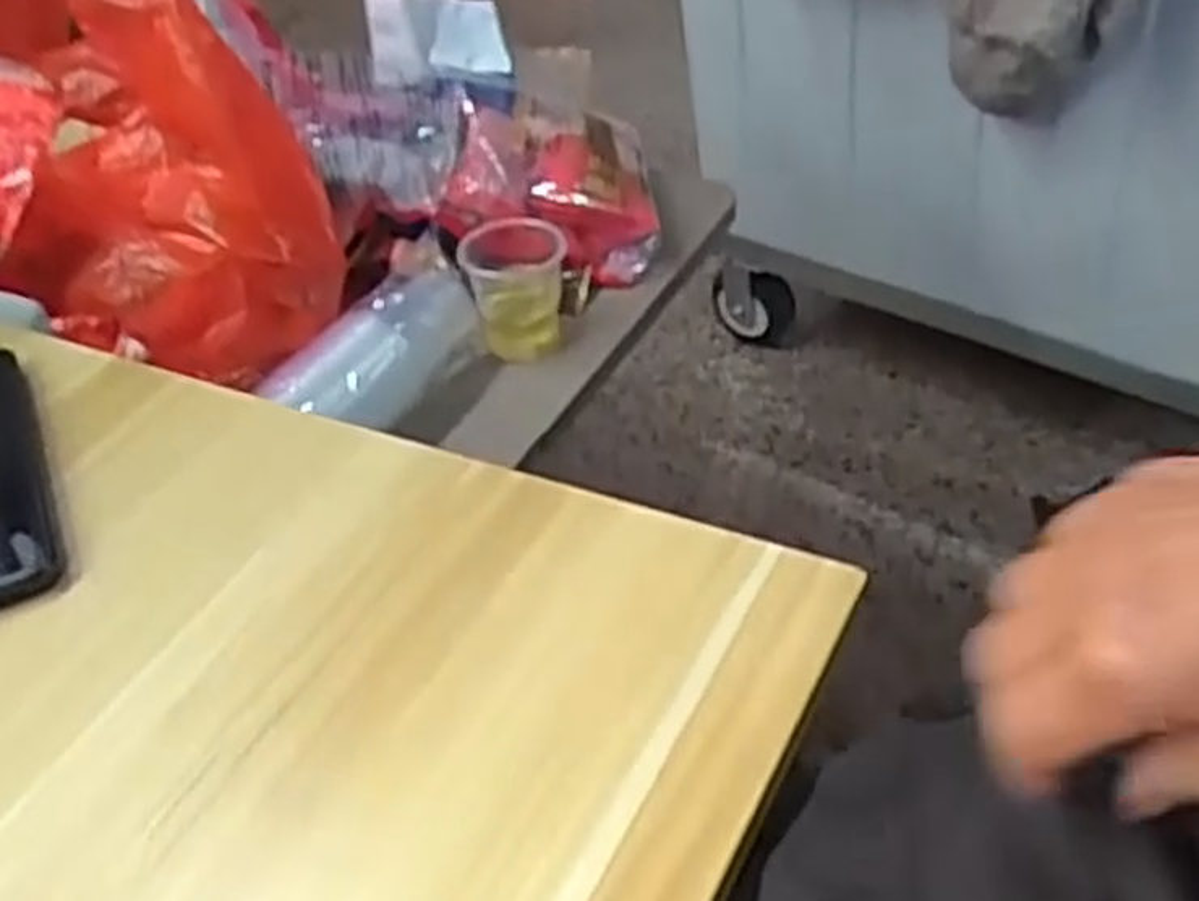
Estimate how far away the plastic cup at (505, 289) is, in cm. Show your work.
Opposite edges: (511, 217), (511, 362)
Actual size ≈ 9.6 cm
Apparent size = 362 - 217 = 145 px
Focal length ≈ 1280 px
Depth = focal length × actual size / apparent size = 1280 × 9.6 / 145 = 84.7 cm
